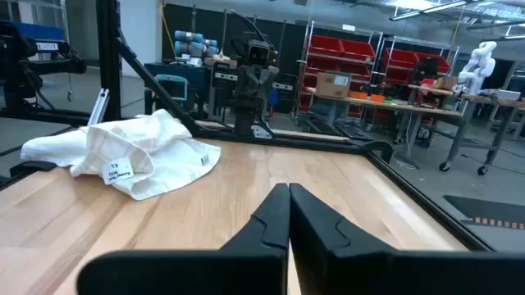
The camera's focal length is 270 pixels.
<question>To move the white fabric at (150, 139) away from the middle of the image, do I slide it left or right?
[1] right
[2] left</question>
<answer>2</answer>
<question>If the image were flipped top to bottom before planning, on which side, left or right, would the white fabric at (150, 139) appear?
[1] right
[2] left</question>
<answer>2</answer>
